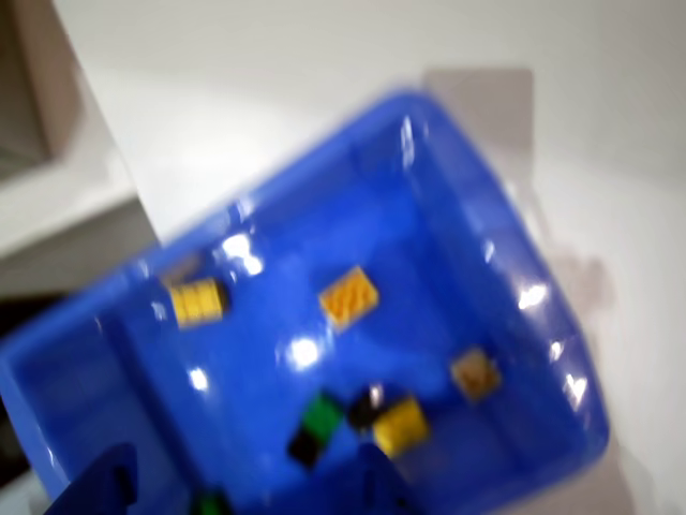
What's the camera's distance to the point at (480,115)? approx. 17.5 cm
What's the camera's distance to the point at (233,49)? approx. 19.4 cm
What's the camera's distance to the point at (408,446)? approx. 16.8 cm
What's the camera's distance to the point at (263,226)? approx. 16.6 cm
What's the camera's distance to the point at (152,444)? approx. 18.3 cm
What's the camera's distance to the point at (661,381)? approx. 16.6 cm
